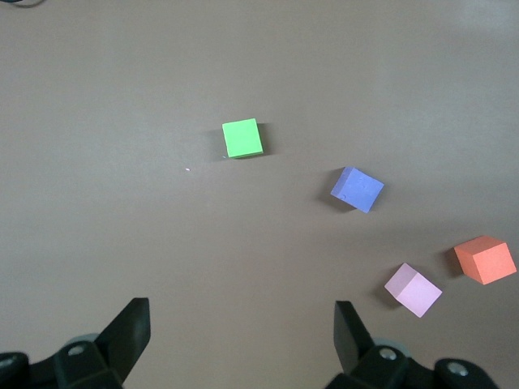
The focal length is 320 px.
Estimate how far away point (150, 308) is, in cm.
64.2
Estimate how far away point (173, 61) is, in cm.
59.5
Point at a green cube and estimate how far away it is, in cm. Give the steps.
Location: (240, 134)
Edge pixels: (239, 121), (245, 155)
Span in the image = √((245 - 239)² + (155 - 121)²) = 35 px
Physical span ≈ 6.0 cm
Distance = focal length · physical span / span in the image = 320 · 6.0 / 35 = 54.9 cm
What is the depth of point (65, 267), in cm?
64.0
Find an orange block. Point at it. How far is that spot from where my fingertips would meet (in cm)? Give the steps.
Where the fingertips would meet: pixel (242, 316), depth ≈ 16.4 cm
Orange block: pixel (485, 258), depth ≈ 55.7 cm
Ahead = object depth - fingertip depth = 55.7 - 16.4 = 39.3 cm
Right of the fingertips ≈ 41.0 cm
Down from the fingertips ≈ 4.7 cm
Distance = √(ahead² + right² + down²) = √(39.3² + 41.0² + 4.7²) = 57.0 cm
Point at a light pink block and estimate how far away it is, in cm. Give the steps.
Location: (413, 291)
Edge pixels: (401, 303), (423, 277)
Span in the image = √((423 - 401)² + (303 - 277)²) = 34 px
Physical span ≈ 6.3 cm
Distance = focal length · physical span / span in the image = 320 · 6.3 / 34 = 59.3 cm
